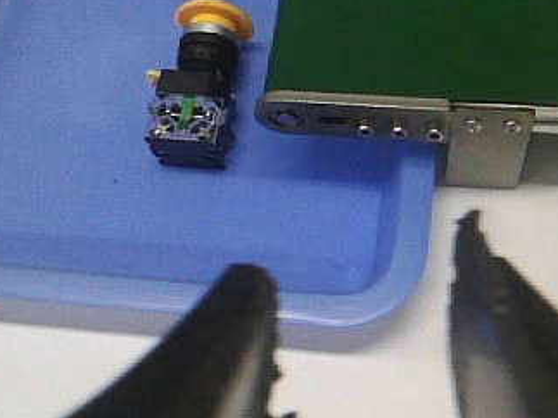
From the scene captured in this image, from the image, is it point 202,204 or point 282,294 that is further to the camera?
point 202,204

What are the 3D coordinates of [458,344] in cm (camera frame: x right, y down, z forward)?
(2.4, 1.8, 11.3)

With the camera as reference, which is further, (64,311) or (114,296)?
(64,311)

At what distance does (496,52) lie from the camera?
338 mm

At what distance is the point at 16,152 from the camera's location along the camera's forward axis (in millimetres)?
423

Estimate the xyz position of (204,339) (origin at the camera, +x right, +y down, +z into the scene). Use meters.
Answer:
(-0.008, 0.014, 0.094)

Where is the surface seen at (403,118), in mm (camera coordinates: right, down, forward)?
(50, -36, 334)

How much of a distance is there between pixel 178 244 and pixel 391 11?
14.1cm

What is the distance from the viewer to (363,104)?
0.333 m

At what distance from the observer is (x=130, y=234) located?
15.63 inches

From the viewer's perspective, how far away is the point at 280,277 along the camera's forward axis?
1.242 feet

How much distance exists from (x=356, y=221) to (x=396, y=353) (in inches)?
2.43

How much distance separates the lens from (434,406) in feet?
1.141

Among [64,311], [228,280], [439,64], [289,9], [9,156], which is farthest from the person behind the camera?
[9,156]

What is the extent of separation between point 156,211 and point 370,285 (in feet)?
0.363

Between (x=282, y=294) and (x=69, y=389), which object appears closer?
(x=282, y=294)

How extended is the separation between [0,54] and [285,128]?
0.182 metres

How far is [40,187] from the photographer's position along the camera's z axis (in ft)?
1.358

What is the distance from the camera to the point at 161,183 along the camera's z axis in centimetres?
40.5

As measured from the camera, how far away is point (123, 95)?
16.91 inches

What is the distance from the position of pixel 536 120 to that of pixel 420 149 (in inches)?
2.20

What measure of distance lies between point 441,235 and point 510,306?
285 mm

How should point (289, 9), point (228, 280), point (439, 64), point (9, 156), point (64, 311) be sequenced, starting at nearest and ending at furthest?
point (228, 280) → point (439, 64) → point (289, 9) → point (64, 311) → point (9, 156)
